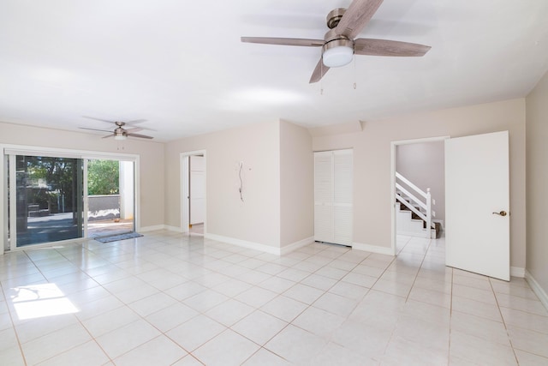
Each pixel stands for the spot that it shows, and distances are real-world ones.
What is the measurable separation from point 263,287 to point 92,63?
3093 mm

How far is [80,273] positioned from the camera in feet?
11.9

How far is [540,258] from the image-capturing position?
2846 millimetres

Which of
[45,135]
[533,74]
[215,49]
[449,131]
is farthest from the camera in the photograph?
[45,135]

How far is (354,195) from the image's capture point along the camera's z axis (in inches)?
191

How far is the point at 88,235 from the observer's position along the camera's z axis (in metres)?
6.12

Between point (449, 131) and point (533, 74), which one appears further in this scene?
point (449, 131)

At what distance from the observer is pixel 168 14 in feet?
5.60

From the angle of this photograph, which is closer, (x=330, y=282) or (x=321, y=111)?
(x=330, y=282)

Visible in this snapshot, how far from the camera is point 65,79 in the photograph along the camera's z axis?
2.75m

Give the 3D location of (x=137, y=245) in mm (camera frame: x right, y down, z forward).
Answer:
(-2911, 1333, 5199)

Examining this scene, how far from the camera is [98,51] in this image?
218 cm

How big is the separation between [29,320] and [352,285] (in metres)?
3.51

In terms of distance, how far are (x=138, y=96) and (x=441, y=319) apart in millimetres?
4394

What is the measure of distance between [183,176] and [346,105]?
4.62 m

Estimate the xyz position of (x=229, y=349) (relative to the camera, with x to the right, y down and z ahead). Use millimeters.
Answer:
(-366, 1354, 1987)

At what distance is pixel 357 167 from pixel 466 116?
6.01ft

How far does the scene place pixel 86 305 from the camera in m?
2.68

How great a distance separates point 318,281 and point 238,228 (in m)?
2.31

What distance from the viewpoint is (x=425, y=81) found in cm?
284

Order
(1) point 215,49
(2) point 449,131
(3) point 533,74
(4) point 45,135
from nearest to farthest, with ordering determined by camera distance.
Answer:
(1) point 215,49, (3) point 533,74, (2) point 449,131, (4) point 45,135

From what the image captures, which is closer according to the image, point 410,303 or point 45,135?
point 410,303

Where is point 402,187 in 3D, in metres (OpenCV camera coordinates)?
(3.73, 0.12, 7.11)
